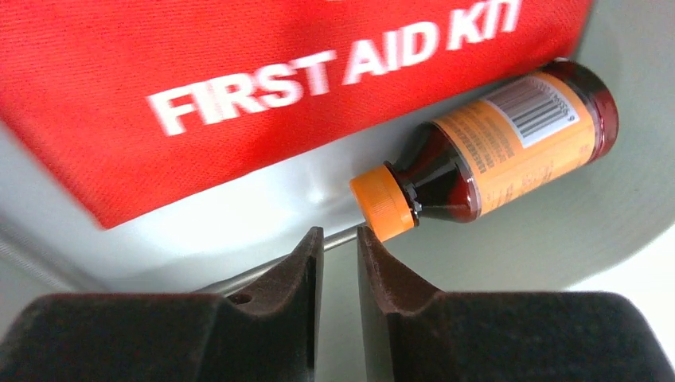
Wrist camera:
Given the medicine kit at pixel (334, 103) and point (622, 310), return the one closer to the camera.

Point (622, 310)

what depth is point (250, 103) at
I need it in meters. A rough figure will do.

0.10 m

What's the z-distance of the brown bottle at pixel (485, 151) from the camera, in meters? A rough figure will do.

0.12 m

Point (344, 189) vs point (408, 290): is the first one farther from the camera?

Yes

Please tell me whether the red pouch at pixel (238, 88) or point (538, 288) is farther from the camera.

Point (538, 288)

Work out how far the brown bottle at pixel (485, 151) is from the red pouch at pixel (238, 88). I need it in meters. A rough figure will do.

0.09 m

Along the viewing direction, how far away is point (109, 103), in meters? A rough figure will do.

0.09 m

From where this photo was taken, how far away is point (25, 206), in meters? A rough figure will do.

0.11 m

